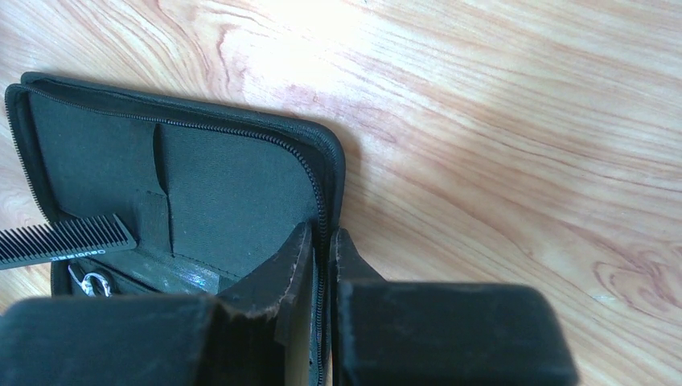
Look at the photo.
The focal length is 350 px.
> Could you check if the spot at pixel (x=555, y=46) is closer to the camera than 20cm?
Yes.
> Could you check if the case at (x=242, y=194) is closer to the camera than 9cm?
No.
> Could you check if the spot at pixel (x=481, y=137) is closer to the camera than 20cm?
Yes.
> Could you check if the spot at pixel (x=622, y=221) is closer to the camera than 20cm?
Yes.
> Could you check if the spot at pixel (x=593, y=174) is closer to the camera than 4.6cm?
No.
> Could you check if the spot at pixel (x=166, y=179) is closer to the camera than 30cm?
Yes.
